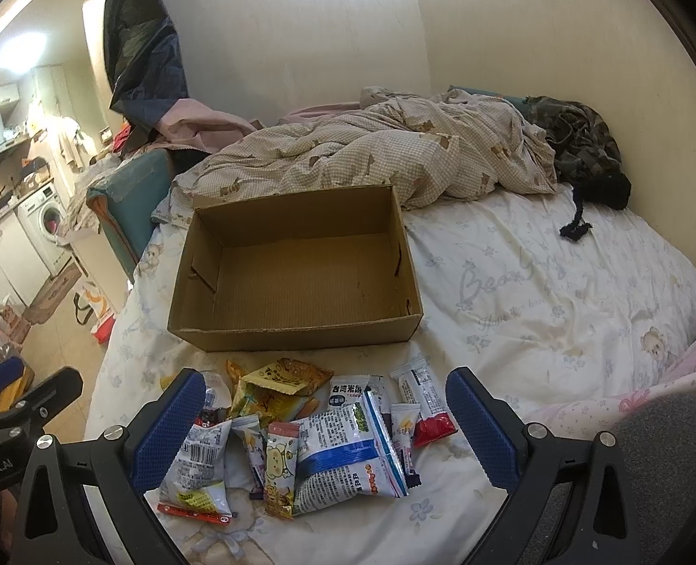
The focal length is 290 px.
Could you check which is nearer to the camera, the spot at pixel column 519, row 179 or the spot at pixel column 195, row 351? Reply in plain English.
Comparing the spot at pixel column 519, row 179 and the spot at pixel column 195, row 351, the smaller distance from the camera belongs to the spot at pixel column 195, row 351.
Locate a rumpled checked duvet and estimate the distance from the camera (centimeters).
column 386, row 148, 56.4 centimetres
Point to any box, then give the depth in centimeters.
column 300, row 271, 42.4 centimetres
